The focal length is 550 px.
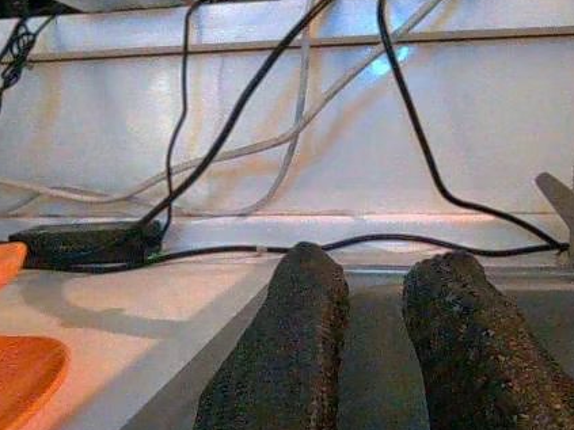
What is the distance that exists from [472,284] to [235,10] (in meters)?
0.475

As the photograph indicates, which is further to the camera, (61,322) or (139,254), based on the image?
(139,254)

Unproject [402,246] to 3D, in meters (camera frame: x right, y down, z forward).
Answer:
(0.110, 0.030, 0.510)

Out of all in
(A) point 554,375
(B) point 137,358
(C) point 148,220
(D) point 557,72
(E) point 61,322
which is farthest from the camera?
(C) point 148,220

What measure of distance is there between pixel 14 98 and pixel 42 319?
0.995ft

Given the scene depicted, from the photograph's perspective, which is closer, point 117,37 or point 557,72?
point 557,72

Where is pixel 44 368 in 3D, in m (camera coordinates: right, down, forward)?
(-0.113, 0.072, 0.264)

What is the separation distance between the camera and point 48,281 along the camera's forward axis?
49.2 cm

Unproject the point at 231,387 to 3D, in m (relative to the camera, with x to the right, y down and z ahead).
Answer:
(-0.007, 0.021, 0.067)

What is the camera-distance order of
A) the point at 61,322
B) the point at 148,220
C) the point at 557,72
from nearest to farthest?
the point at 61,322 < the point at 557,72 < the point at 148,220

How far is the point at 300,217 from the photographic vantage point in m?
0.543

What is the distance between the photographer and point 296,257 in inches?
4.06

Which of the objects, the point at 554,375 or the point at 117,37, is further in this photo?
the point at 117,37

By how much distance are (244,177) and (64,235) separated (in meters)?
0.182

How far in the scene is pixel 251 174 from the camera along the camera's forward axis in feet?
1.791

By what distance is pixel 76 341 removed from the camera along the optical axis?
349 millimetres

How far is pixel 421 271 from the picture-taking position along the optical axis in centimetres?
9.8

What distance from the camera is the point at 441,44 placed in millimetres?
482

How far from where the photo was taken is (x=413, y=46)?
1.599ft

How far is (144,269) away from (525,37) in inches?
15.85

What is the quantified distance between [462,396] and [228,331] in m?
0.294

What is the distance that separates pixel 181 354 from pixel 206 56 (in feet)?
1.050

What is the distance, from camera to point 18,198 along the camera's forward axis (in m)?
0.612
